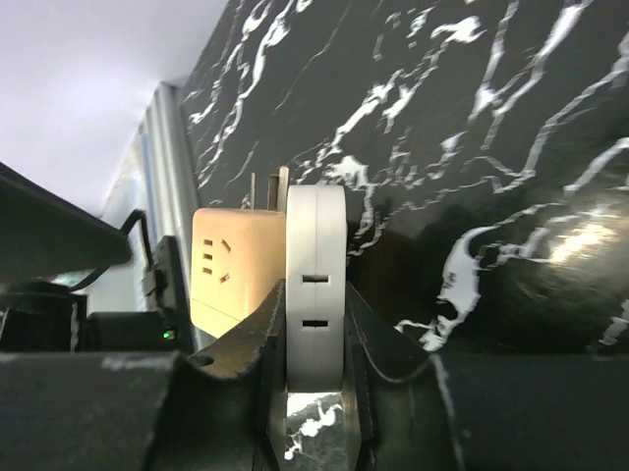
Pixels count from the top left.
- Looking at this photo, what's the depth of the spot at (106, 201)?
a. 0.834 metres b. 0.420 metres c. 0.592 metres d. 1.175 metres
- c.
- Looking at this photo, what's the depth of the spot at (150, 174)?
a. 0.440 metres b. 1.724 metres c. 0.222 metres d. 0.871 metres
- a.
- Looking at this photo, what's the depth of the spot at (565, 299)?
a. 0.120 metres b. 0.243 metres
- a.
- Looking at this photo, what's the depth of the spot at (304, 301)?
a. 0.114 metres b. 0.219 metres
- a.
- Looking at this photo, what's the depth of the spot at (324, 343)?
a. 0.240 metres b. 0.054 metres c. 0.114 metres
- c.
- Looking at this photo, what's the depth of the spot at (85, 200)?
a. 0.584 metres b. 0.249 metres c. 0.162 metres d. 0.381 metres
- a.
